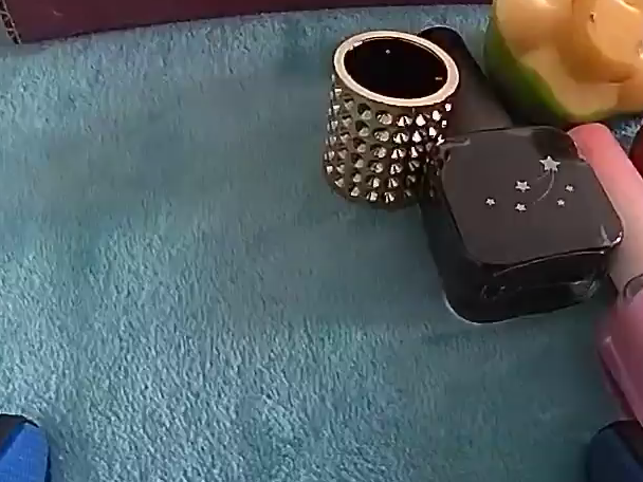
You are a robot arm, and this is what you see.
Of the two ends of the x-interval covering the black bottle at <521, 227> and the studded silver cylinder at <386, 150>, which, right or left, is set by the black bottle at <521, 227>?
[A] left
[B] right
=> B
When shrinking the frame from the left edge only, which survives the crop longest, the studded silver cylinder at <386, 150> or the black bottle at <521, 227>?
[A] the black bottle
[B] the studded silver cylinder
=> A
